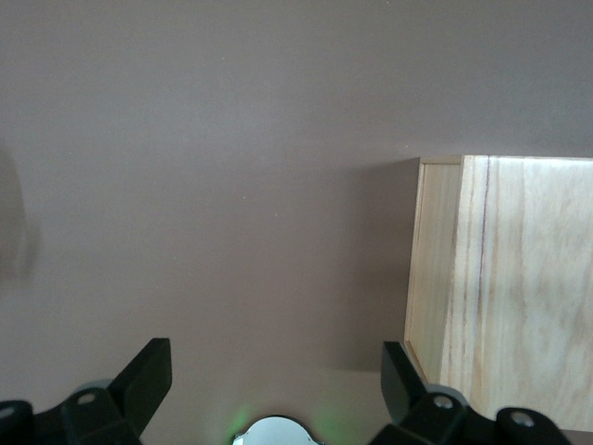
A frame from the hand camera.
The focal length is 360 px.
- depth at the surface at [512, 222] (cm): 41.9
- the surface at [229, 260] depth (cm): 67.9
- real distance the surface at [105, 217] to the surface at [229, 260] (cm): 25.4
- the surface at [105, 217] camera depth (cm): 68.5
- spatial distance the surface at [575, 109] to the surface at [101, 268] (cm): 89.6
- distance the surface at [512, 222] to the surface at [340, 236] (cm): 29.4
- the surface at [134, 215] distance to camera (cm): 68.0
